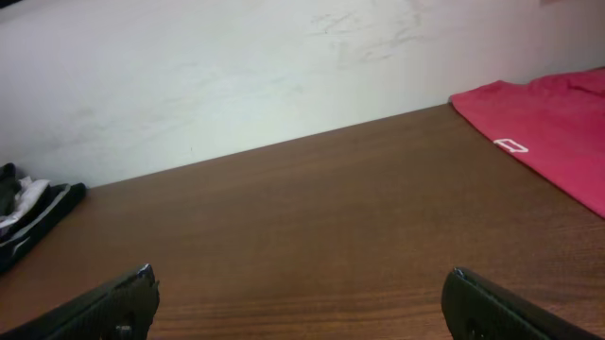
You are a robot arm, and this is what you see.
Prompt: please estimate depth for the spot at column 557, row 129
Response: Looking through the camera, the spot at column 557, row 129 is about 40.6 cm away.

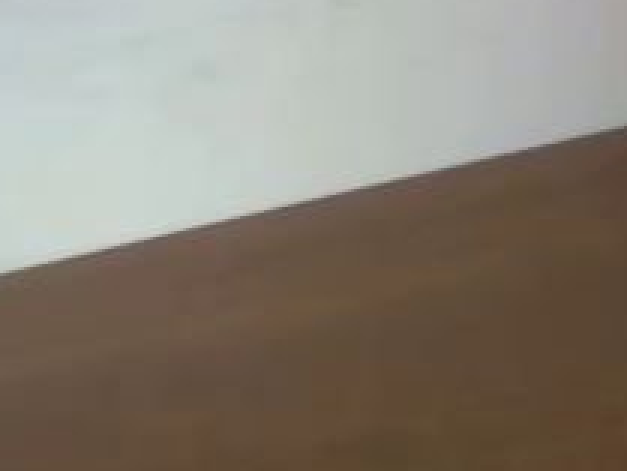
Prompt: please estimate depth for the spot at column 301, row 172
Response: Looking through the camera, the spot at column 301, row 172 is about 62.5 cm away.

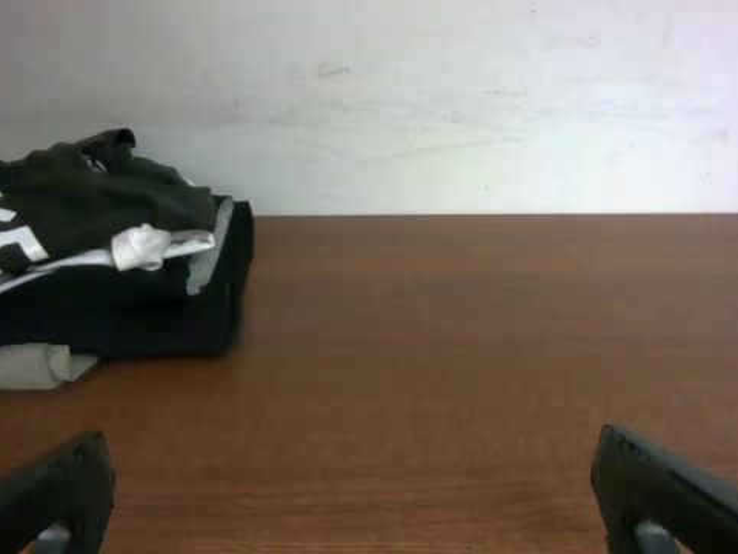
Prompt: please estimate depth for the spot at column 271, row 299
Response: Looking through the camera, the spot at column 271, row 299 is about 45.8 cm away.

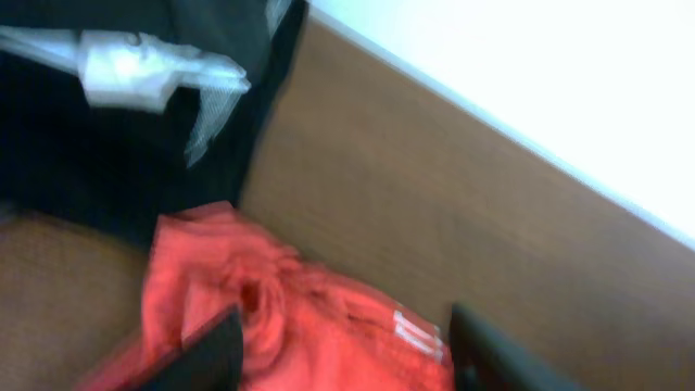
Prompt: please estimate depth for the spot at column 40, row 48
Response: Looking through the camera, the spot at column 40, row 48 is about 17.7 cm away.

